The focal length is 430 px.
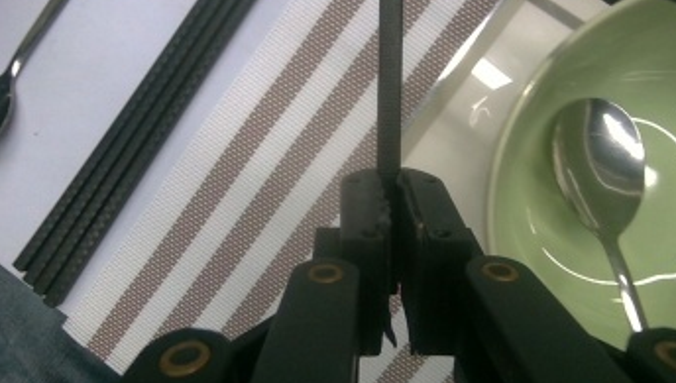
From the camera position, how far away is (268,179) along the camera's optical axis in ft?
0.61

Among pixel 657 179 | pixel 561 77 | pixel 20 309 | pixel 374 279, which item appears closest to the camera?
pixel 374 279

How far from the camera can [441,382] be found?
18.5cm

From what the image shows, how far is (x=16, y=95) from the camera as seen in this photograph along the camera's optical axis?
0.20 m

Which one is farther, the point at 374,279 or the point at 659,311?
the point at 659,311

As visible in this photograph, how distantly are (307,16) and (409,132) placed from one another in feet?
0.21

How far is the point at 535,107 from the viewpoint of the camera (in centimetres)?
14.8

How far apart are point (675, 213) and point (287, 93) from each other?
6.28 inches

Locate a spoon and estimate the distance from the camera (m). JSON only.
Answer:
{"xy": [604, 164], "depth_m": 0.144}

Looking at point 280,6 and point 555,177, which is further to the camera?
point 280,6

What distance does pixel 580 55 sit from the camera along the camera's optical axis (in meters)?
0.12

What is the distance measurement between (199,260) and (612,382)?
0.568ft

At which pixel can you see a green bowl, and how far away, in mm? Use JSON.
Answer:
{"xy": [663, 197], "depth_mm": 158}

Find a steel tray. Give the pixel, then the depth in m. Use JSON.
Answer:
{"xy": [484, 105], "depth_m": 0.172}

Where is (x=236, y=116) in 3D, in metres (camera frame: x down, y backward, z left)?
(-0.033, -0.186, 0.044)

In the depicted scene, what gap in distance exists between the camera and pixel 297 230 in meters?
0.19

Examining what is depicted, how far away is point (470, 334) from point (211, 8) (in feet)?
0.55

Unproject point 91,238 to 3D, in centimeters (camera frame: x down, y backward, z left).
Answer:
(2.1, -19.6, 11.1)

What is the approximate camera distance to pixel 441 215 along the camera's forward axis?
8.4 centimetres

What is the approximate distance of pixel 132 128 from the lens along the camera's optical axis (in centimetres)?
18.8
